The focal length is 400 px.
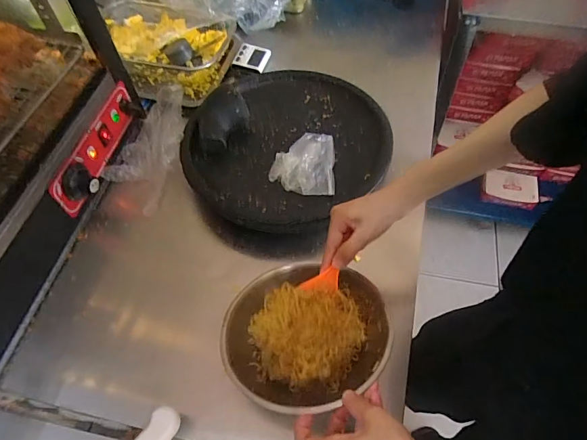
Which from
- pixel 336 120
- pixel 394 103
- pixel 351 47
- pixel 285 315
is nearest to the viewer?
pixel 285 315

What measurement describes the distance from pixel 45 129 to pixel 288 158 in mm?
350

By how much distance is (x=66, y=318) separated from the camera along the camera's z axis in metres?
0.614

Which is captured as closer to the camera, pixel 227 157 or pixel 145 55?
pixel 227 157

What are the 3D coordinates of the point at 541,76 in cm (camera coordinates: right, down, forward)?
(71.3, -41.4, 111.6)

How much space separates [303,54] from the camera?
1.109m

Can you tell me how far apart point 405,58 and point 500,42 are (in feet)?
0.885

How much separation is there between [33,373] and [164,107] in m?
0.471

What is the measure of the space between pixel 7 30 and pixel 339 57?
80.2 centimetres

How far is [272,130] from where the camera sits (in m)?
0.711

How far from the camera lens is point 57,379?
1.886 ft

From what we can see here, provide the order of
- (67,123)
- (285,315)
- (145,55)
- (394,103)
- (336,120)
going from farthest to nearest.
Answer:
1. (394,103)
2. (145,55)
3. (336,120)
4. (67,123)
5. (285,315)

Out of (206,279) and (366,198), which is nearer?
(366,198)

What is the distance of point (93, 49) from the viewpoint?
2.144ft

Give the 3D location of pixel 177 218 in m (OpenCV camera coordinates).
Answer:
(-0.190, -0.003, 0.683)

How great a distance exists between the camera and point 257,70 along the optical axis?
2.798 feet

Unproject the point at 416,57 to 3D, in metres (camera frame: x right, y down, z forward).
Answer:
(0.365, -0.481, 1.175)

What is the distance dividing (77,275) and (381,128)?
54.7 cm

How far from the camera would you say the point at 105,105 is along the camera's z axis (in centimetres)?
69.0

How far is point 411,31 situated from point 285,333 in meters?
0.991

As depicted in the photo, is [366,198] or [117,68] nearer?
[366,198]

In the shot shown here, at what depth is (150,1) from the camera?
35.49 inches

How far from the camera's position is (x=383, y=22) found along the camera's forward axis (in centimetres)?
110.5
